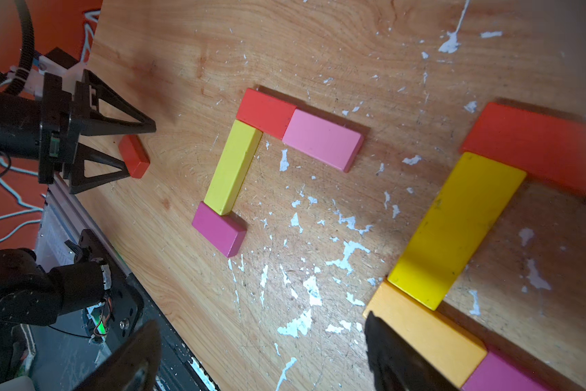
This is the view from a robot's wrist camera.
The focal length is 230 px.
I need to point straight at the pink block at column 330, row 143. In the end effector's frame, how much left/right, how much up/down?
Right by 52 millimetres, up by 44 millimetres

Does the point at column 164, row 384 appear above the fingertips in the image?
No

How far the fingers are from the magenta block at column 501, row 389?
About 142 millimetres

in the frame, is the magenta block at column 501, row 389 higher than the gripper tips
No

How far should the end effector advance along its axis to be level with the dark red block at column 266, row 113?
About 162 millimetres

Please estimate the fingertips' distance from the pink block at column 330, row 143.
About 137 millimetres

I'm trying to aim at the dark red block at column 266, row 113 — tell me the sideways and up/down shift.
Right by 1 millimetre, up by 60 millimetres

